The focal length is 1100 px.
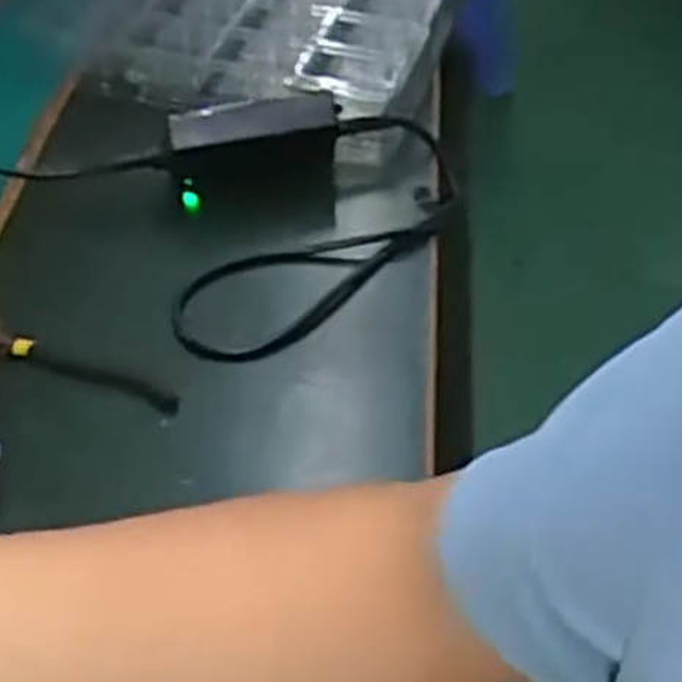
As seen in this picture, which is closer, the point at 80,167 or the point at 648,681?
the point at 648,681

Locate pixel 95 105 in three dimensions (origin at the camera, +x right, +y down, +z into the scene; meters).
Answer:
(-0.190, -0.182, 0.839)

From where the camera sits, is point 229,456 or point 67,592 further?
point 229,456

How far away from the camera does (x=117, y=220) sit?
0.762 m

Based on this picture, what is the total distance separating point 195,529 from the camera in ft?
1.295

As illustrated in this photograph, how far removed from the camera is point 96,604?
14.22 inches

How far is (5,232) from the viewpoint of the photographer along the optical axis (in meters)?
0.703

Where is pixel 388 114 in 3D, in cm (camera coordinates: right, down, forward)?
(3.4, -16.4, 80.5)

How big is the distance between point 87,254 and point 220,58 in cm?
19.4

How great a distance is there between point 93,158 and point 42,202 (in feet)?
0.194

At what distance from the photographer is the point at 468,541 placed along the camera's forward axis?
370mm

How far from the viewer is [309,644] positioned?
1.285ft

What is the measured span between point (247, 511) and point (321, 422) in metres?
0.214

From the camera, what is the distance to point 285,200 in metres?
0.795

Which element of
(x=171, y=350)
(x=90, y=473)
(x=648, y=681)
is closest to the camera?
(x=648, y=681)

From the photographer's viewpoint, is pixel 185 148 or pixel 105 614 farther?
pixel 185 148

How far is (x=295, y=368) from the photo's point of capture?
0.644 m

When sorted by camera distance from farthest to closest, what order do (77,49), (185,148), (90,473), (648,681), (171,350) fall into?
(77,49) → (185,148) → (171,350) → (90,473) → (648,681)

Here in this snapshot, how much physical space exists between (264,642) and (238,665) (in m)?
0.012

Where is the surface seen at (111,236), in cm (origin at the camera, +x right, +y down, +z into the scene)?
(-16.0, -7.3, 75.4)

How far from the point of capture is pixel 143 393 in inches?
24.59

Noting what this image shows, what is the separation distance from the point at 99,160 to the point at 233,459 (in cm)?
28.0

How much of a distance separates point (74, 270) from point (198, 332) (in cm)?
11.5
